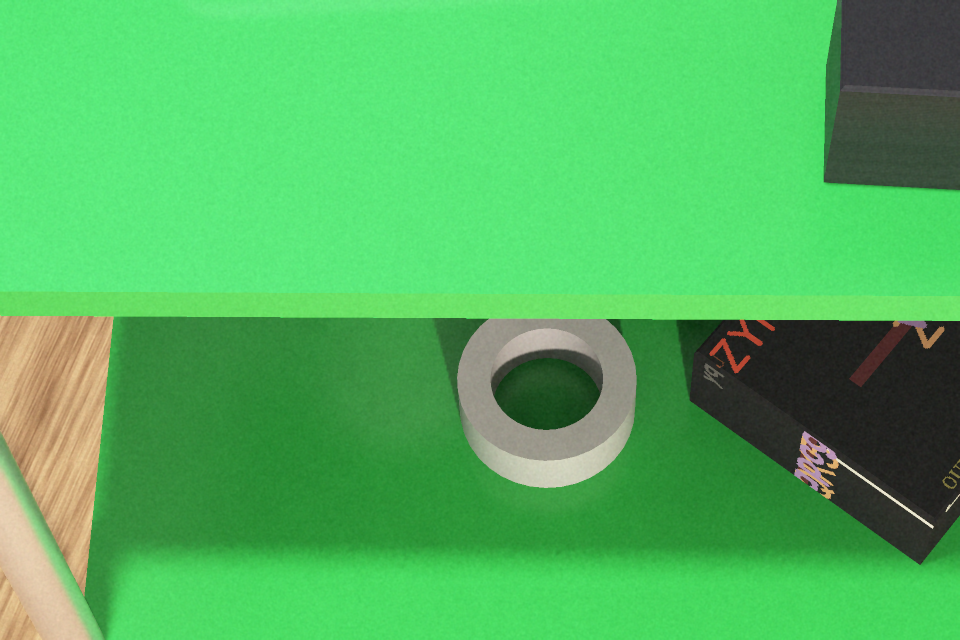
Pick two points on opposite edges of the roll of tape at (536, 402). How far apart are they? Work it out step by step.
True size: about 4.9 cm
Endpoints: (459, 402), (634, 404)
Apparent size = sqrt((634 - 459)^2 + (404 - 402)^2) = 175 px
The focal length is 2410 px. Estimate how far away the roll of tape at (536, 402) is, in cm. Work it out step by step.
Depth = focal length * true size / apparent size = 2410 * 4.9 / 175 = 67.5 cm
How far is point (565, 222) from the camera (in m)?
0.486
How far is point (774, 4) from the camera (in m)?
0.508
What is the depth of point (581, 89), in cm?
50.0
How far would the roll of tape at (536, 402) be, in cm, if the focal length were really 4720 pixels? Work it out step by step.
Depth = focal length * true size / apparent size = 4720 * 4.9 / 175 = 132.2 cm
